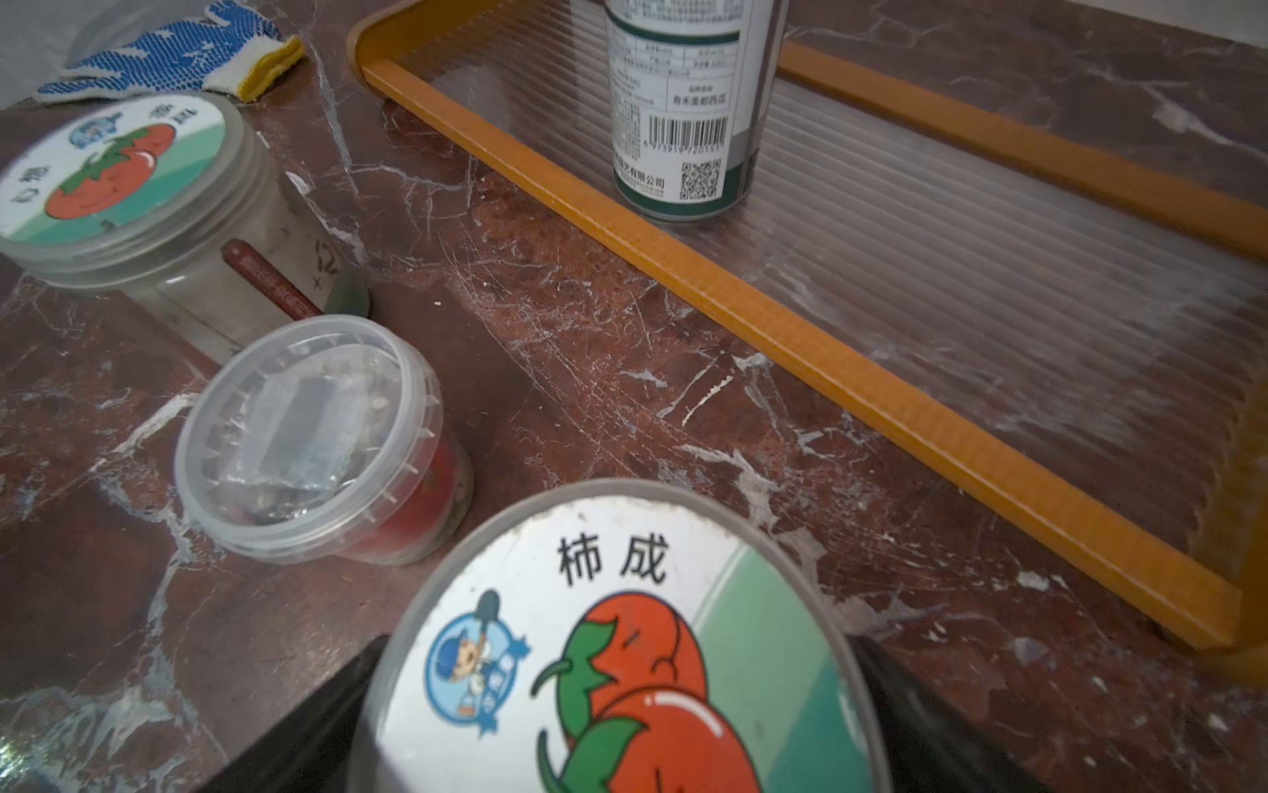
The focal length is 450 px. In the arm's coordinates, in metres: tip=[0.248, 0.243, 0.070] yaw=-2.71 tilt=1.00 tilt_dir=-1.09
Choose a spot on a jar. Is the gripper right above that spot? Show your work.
Jar: at (754, 618)
Where the gripper would land: (622, 653)
Error right in the picture: about 0.025 m
Error up in the picture: about 0.004 m
Picture right, in the arm's axes = (cos(yaw), sin(yaw)) = (cos(-2.71), sin(-2.71)) = (-0.908, -0.418)
Picture up, in the arm's axes = (-sin(yaw), cos(yaw)) = (0.418, -0.908)
Move = error right * picture right + error up * picture up = 0.025 * (-0.908, -0.418) + 0.004 * (0.418, -0.908) = (-0.021, -0.014) m
Goal = tip + move = (0.248, 0.243) + (-0.021, -0.014) = (0.227, 0.229) m
Distance to move = sqrt((-0.021)^2 + (-0.014)^2) = 0.025 m
Lined up (within 0.02 m)? 0.025 >= 0.02, so no
